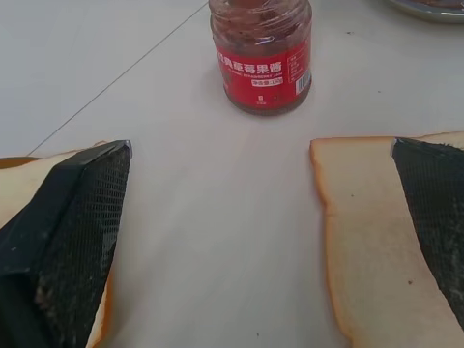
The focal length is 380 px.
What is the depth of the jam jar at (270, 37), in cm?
20.6
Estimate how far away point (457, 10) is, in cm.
24.9
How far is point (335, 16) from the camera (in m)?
0.293
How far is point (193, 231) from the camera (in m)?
0.200
